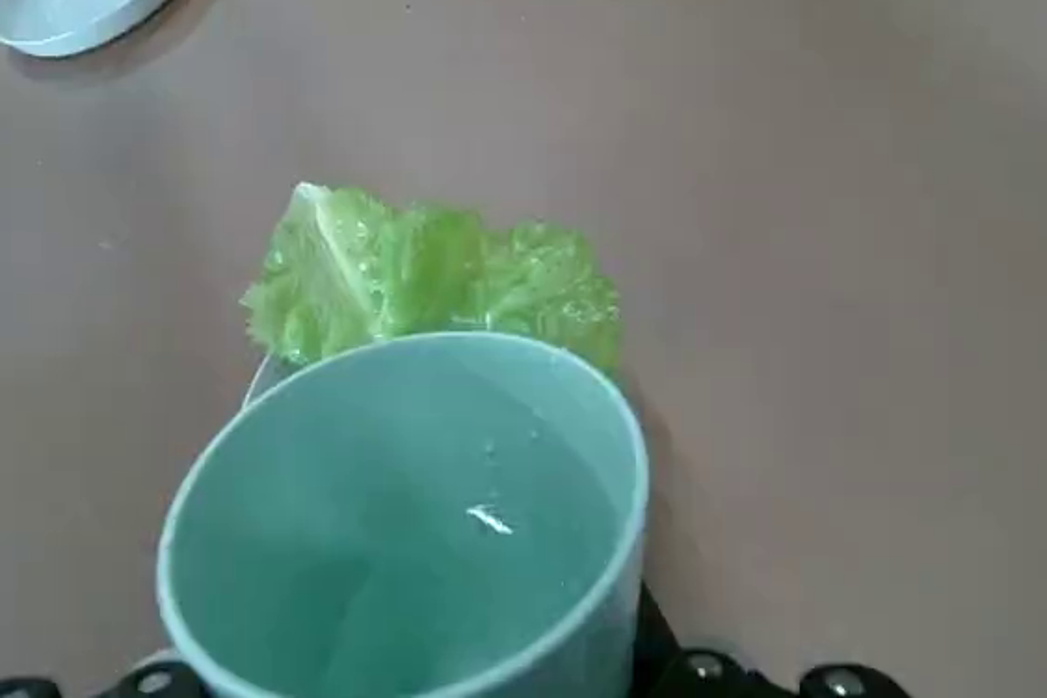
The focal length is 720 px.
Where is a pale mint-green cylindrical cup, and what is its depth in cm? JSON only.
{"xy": [400, 550], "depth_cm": 15.3}
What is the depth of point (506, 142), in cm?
35.8
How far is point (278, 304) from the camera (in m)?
0.273
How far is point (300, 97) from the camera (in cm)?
41.8
